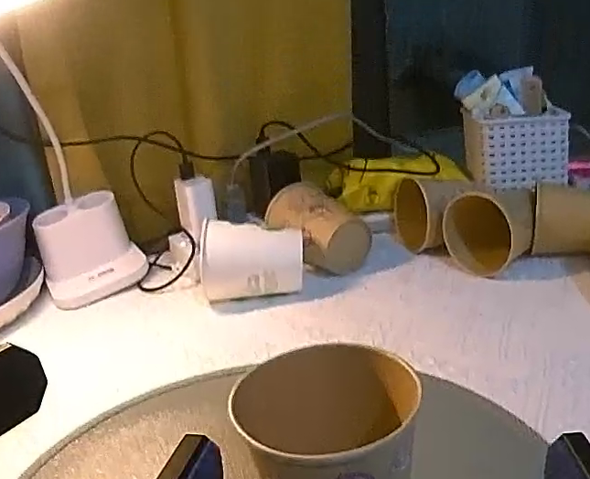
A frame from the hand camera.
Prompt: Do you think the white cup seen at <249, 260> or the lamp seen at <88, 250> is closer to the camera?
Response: white cup

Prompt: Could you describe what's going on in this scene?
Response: Several paper cups are scattered on a pale tabletop, most of them lying on their sides, with one upright on a round grey surface in front. Behind them are tangled cables and chargers, a white basket filled with small packets, and a yellow curtain. A white lamp base stands on the left.

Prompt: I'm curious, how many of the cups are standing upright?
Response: Just one.

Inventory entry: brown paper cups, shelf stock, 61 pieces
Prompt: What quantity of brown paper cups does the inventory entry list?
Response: The entry lists 61 pieces.

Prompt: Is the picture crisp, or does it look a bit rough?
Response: It looks a bit soft and grainy, with a bright glow in the upper left corner.

